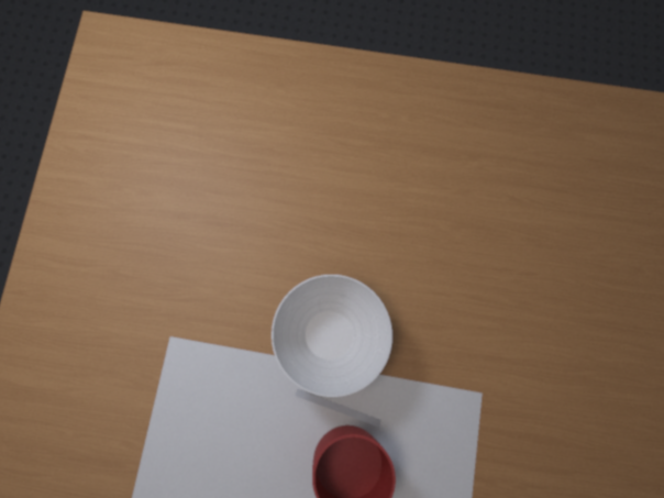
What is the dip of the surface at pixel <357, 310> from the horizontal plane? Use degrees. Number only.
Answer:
56
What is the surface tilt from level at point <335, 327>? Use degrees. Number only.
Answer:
0
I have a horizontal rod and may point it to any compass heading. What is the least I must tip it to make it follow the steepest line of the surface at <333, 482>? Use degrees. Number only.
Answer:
0
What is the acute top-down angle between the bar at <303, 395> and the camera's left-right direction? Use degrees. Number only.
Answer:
19
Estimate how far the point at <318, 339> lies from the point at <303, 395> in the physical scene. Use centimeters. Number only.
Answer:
9.2
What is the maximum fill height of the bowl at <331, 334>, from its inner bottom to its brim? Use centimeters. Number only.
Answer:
7.7
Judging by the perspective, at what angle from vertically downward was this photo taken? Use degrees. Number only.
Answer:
13
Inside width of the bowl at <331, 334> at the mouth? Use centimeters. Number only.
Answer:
17.4
